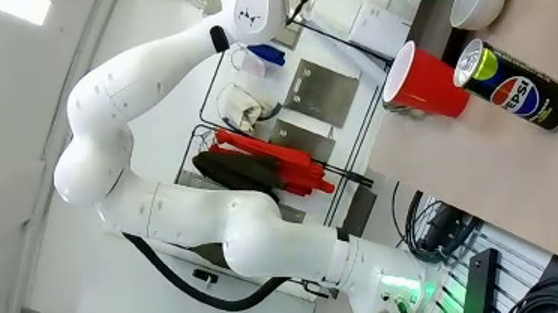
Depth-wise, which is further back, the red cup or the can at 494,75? red cup
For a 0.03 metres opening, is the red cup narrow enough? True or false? False
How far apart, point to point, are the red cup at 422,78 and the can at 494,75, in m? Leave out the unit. 0.287
